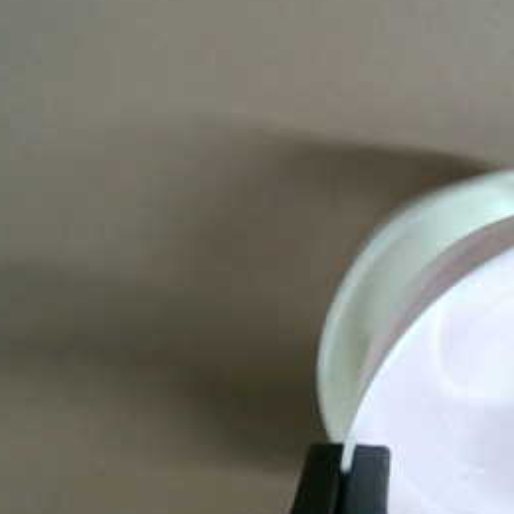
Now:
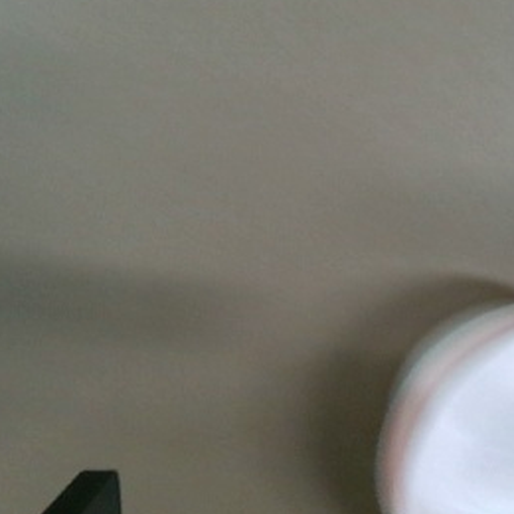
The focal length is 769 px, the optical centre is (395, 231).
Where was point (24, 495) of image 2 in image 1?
out of view
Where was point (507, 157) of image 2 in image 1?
out of view
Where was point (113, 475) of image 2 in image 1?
on the gripper
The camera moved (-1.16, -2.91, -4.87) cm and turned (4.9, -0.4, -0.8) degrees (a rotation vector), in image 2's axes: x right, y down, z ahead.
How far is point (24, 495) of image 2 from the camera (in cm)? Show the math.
Match in image 1: out of view, so can't triangulate
Depth: about 27.9 cm
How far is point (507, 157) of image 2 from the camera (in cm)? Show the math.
Match in image 1: out of view, so can't triangulate
Depth: about 29.1 cm
